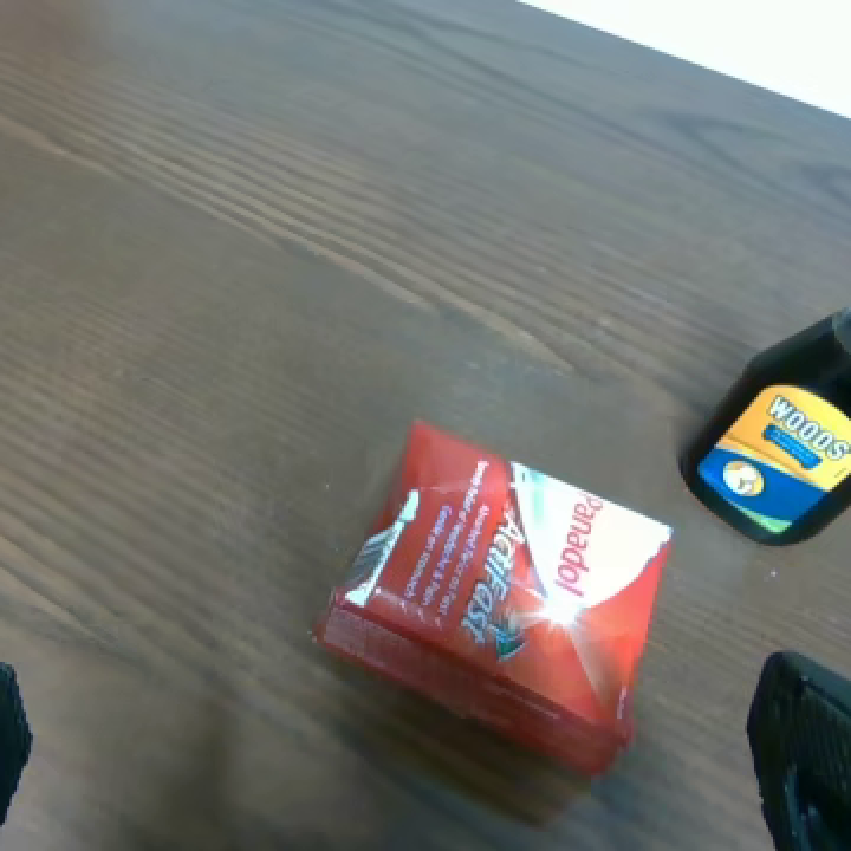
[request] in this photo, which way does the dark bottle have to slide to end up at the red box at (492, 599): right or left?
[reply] left
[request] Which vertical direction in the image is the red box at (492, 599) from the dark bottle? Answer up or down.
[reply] down
